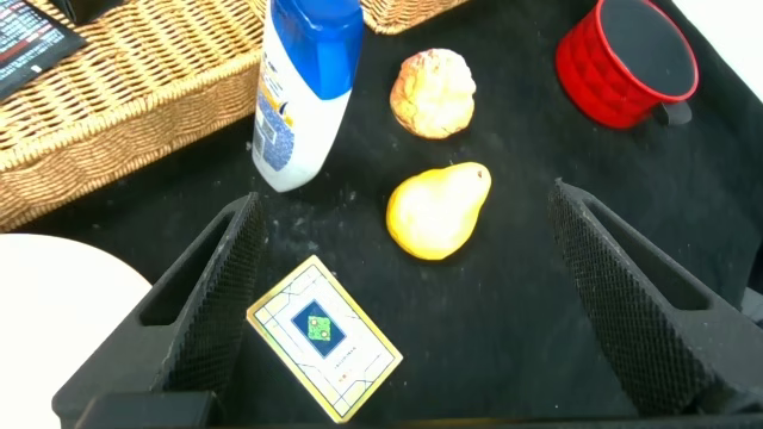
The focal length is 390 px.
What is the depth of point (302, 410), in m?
0.25
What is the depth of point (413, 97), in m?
0.33
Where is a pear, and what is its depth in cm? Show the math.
Location: (438, 198)
Opposite edges: (414, 256), (450, 166)
Size in the image = sqrt((450 - 414)^2 + (256 - 166)^2) = 97 px
True size: about 7.3 cm
Distance = focal length * true size / size in the image = 390 * 7.3 / 97 = 29.4 cm
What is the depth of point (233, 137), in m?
0.30
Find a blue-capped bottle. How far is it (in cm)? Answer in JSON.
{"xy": [314, 28], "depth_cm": 15.6}
